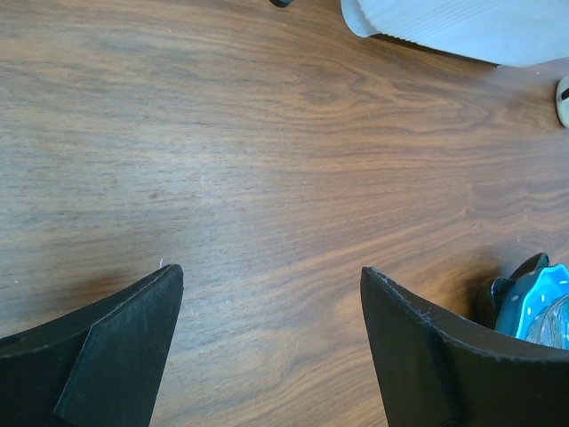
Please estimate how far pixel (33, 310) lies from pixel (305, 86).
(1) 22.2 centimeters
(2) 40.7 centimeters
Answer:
(1)
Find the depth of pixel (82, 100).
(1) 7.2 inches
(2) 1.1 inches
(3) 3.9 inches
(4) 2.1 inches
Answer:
(1)
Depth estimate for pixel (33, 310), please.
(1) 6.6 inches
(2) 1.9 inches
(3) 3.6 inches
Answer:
(1)
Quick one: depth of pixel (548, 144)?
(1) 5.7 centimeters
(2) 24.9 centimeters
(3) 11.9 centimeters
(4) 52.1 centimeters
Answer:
(4)
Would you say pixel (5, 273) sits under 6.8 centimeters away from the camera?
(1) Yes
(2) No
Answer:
(2)
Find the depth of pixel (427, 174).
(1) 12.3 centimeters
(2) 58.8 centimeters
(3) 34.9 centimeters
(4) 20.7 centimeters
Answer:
(3)
